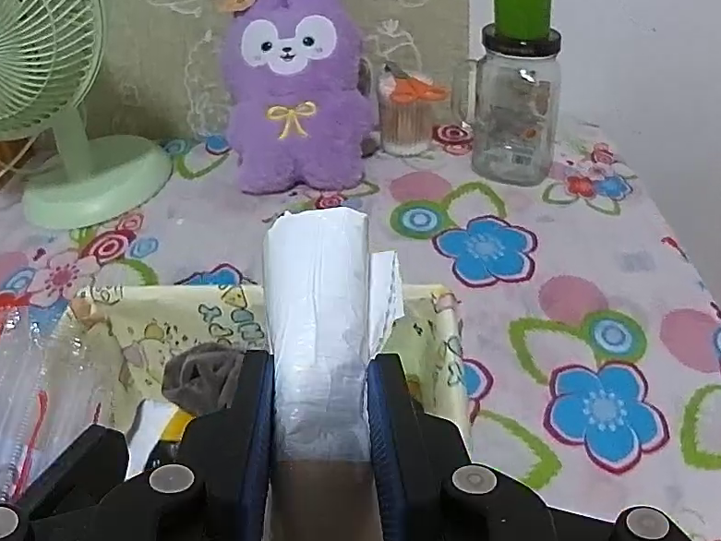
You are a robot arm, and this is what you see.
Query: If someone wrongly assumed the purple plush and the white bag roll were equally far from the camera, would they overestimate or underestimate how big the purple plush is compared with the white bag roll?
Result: Underestimate
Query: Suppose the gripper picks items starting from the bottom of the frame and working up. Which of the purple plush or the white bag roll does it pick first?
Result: The white bag roll
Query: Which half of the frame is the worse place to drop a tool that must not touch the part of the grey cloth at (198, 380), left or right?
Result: Left
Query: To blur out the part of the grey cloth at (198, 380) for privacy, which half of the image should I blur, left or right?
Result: Left
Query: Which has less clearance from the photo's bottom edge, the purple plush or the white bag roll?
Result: The white bag roll
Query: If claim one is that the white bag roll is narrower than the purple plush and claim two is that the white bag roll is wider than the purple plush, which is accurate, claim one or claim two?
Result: Claim one
